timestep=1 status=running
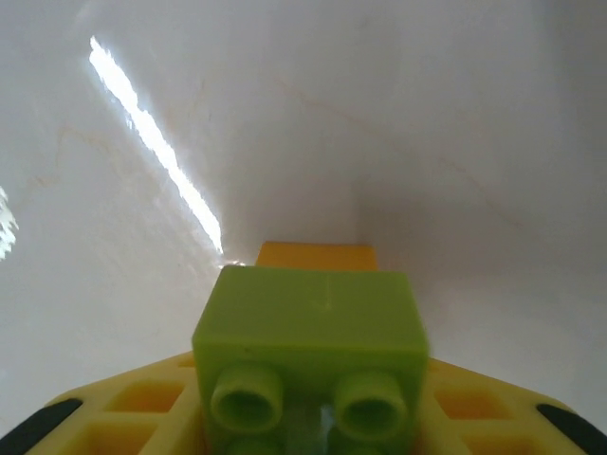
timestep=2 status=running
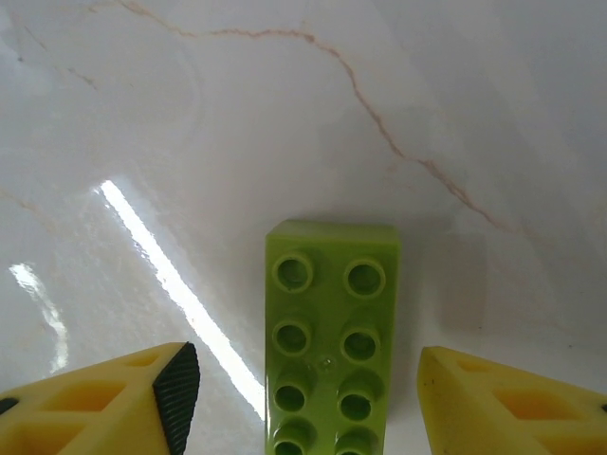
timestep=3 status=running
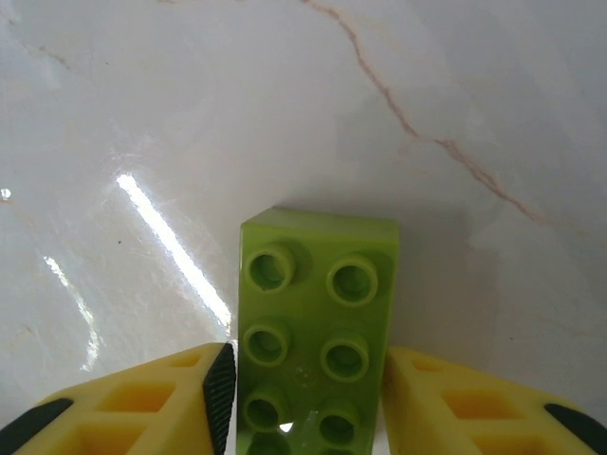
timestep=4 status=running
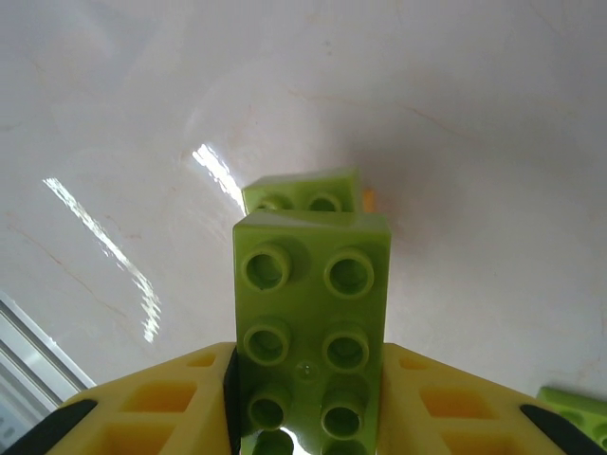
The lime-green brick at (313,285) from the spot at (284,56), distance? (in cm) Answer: around 10.7 cm
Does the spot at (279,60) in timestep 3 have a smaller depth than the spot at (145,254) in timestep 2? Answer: yes
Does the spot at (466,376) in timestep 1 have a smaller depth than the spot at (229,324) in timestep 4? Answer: yes
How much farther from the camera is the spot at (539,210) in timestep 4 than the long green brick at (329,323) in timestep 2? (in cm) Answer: 5.0 cm
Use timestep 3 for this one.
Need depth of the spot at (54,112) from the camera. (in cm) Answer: around 10.0 cm
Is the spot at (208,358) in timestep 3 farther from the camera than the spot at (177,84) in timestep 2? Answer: no
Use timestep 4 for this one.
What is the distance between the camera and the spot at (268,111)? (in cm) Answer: around 15.5 cm
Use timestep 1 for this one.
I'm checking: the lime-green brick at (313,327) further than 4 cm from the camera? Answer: yes
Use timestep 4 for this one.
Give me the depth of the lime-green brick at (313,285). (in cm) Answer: around 7.5 cm
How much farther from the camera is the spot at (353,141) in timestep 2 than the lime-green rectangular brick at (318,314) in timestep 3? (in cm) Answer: 2.0 cm
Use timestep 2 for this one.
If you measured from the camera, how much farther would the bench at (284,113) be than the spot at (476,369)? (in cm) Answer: around 2.2 cm
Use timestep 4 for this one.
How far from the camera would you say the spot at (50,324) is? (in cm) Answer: around 23.4 cm
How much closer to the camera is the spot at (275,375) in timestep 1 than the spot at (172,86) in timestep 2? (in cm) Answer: 4.7 cm
